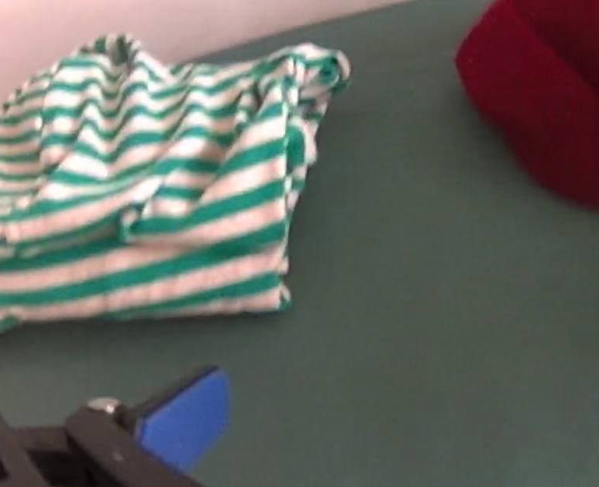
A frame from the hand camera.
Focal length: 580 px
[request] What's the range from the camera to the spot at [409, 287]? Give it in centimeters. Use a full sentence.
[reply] In camera coordinates, the spot at [409, 287] has a depth of 28 cm.
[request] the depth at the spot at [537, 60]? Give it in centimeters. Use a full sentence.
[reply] From the viewpoint of this photo, the spot at [537, 60] is 29 cm away.
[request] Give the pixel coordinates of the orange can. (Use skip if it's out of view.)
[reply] skip
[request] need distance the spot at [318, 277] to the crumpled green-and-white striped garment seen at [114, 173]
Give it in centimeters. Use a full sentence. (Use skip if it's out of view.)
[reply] Between the spot at [318, 277] and the crumpled green-and-white striped garment seen at [114, 173], the distance is 12 cm.
